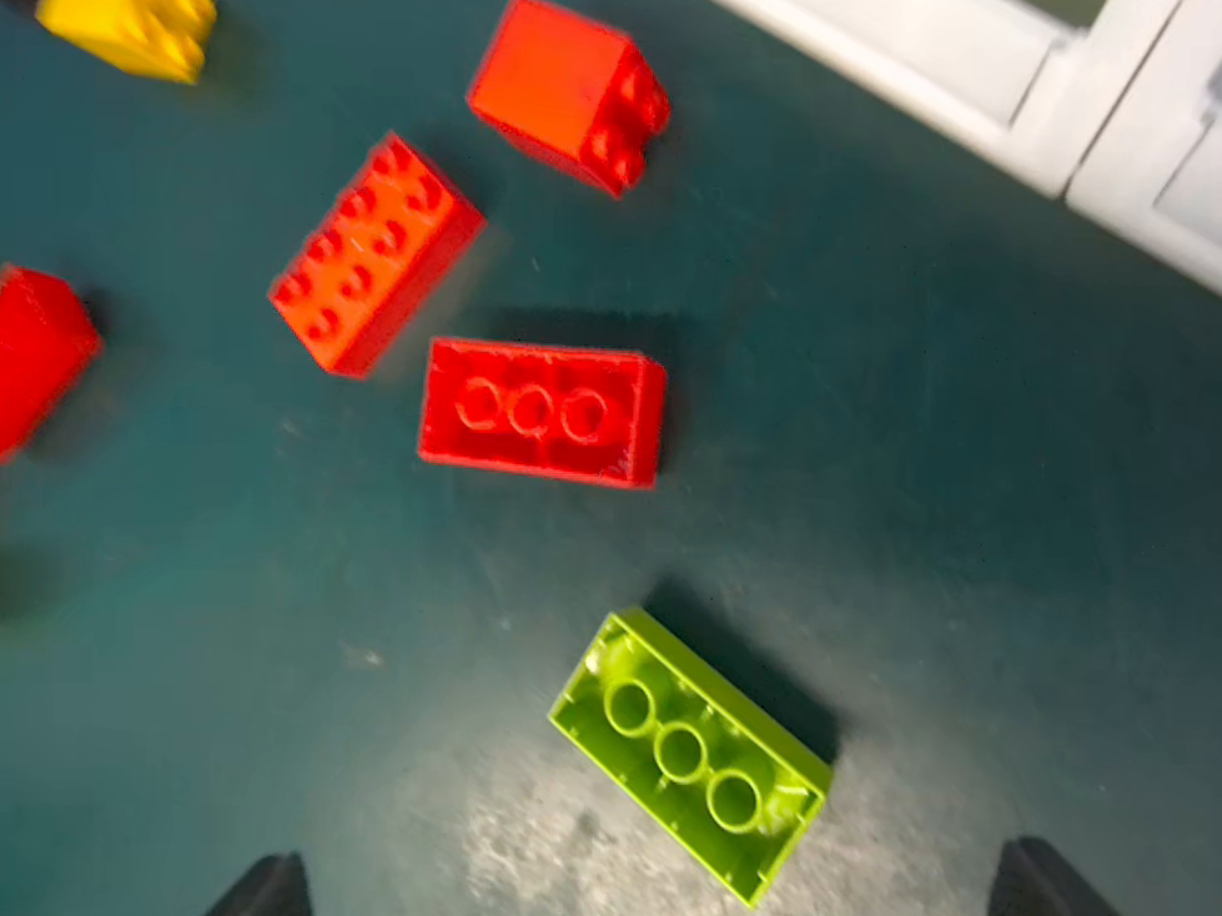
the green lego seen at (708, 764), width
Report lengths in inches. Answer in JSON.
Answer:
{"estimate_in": 1.4}
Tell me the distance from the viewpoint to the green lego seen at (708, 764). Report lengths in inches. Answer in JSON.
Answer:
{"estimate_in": 8.0}
